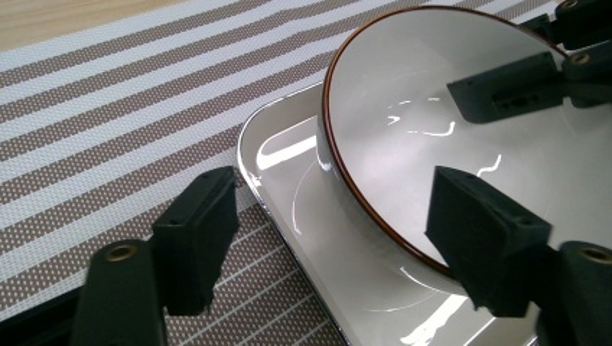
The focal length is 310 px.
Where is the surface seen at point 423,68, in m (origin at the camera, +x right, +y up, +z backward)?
(0.056, 0.050, -0.150)

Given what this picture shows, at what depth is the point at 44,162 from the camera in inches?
6.01

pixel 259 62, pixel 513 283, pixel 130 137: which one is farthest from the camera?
pixel 259 62

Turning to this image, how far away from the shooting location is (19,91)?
0.168 metres

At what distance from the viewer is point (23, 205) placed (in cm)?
14.3

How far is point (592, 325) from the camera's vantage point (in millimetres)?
48

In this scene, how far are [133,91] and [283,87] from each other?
0.281 feet

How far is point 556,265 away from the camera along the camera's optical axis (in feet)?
0.205

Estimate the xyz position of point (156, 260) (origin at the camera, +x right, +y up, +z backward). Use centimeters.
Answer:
(-3.4, -2.0, -7.1)

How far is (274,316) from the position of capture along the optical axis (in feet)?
0.446

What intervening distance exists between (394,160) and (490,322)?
0.290ft

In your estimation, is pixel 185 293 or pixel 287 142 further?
pixel 287 142

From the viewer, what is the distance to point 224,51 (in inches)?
7.79

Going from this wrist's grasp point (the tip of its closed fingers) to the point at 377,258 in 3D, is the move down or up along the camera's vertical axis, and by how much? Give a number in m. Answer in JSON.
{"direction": "down", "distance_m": 0.034}

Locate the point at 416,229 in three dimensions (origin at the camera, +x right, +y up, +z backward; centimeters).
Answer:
(5.5, -2.8, -15.7)

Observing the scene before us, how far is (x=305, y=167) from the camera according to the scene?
0.547ft

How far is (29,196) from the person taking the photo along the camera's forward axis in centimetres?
14.5

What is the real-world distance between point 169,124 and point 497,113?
0.537 feet

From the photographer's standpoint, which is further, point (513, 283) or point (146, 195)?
point (146, 195)

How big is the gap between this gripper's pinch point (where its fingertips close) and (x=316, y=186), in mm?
50

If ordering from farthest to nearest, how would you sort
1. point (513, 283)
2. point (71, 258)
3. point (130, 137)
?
point (130, 137) > point (71, 258) > point (513, 283)

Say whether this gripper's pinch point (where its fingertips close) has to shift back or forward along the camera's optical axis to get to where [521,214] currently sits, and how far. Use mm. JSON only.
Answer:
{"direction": "back", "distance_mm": 45}

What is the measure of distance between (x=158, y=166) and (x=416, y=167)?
13.4cm

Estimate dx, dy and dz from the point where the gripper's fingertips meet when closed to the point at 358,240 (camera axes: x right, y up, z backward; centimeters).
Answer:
(1.6, -2.5, -4.0)

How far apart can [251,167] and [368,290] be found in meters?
0.081

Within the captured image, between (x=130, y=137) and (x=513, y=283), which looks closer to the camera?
(x=513, y=283)

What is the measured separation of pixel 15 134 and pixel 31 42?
0.065 m
